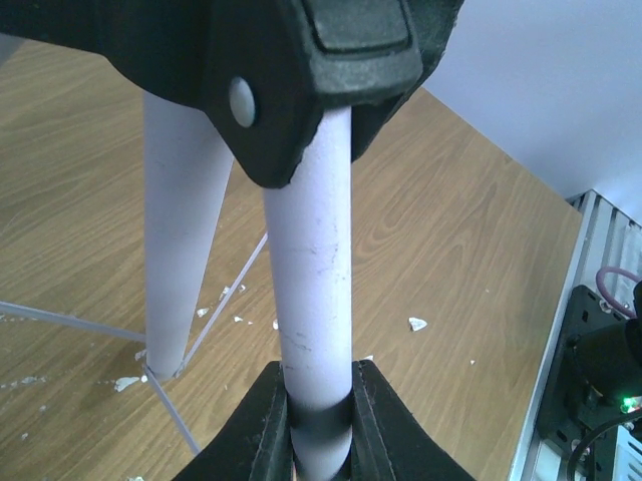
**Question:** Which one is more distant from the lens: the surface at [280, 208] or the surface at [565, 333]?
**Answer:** The surface at [565, 333]

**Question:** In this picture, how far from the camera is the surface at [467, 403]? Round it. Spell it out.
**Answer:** Thirteen inches

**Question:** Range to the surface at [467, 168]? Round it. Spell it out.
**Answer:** Nineteen inches

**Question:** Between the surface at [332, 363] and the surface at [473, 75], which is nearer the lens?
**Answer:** The surface at [332, 363]

